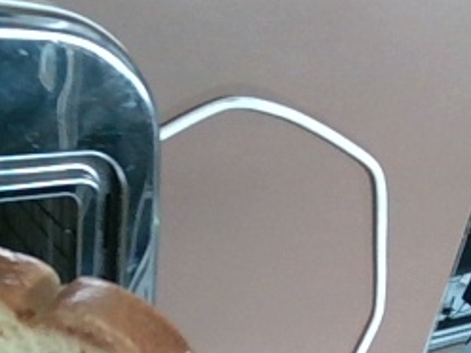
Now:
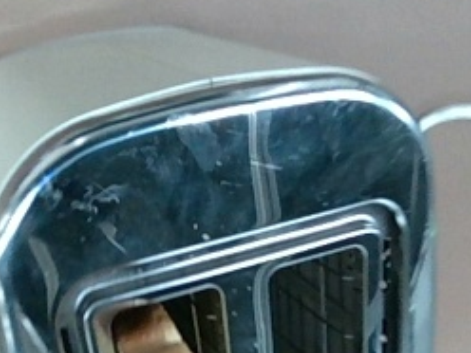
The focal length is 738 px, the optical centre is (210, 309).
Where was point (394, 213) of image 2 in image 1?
[114, 169]
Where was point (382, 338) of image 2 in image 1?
hidden
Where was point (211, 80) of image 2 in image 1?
out of view
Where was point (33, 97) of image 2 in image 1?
out of view
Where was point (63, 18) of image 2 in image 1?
out of view
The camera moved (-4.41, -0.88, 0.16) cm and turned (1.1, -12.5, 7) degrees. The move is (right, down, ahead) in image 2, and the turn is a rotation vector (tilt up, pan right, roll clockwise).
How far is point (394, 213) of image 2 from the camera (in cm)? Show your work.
Match in image 1: (114, 169)
Lens distortion: small
With the camera's turn undone = (114, 169) rotated by (-1.1, 12.5, -7) degrees = (260, 187)
Shift in x = 260 - 394 = -134 px
Pixels from centre = 260 - 210 = 50 px
Depth = (focal length × move right - pixels from centre × move ahead) / shift = (738 × (-4.41) - 50 × 0.16) / (-134) = (-3254.58 - 8) / (-134) = -3262.58 / (-134) = 24.3 cm
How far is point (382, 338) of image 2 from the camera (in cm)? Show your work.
Match in image 1: hidden, so can't triangulate
Depth by eye ≈ 26.8 cm
